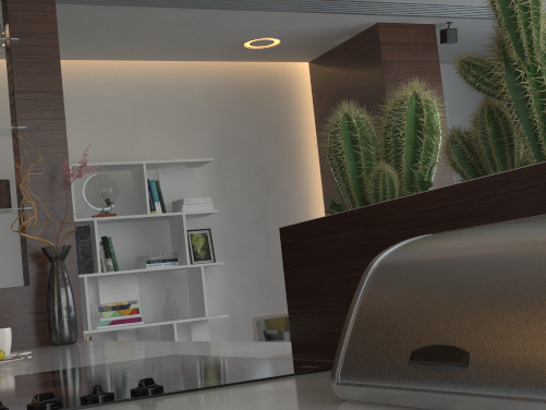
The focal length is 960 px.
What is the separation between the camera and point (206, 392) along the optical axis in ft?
3.66

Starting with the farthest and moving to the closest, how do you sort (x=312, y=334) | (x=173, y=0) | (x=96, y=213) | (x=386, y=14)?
1. (x=96, y=213)
2. (x=386, y=14)
3. (x=173, y=0)
4. (x=312, y=334)

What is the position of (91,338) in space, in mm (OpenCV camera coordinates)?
(-1166, 857, 6236)

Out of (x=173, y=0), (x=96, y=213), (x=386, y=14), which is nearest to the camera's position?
(x=173, y=0)

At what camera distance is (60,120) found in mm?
3563

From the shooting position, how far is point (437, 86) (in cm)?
646

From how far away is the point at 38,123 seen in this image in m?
3.53

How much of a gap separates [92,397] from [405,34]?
219 inches

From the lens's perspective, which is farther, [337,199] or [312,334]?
[337,199]

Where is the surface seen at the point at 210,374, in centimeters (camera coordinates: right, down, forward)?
(-8, 23, 132)

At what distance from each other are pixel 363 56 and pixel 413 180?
17.3 feet

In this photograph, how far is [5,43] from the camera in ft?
11.6

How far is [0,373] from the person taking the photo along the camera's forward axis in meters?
1.99

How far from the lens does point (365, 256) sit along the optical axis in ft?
4.14

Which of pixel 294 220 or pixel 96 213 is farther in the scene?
pixel 294 220

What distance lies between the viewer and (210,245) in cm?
687

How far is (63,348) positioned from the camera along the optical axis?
303 cm

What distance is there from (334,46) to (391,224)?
5786 mm

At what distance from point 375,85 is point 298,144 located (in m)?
1.07

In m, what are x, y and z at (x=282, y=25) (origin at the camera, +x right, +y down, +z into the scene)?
(0.06, -1.15, 6.19)

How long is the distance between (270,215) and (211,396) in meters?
6.07

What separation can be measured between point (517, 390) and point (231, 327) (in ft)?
20.7

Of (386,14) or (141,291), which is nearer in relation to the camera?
(386,14)
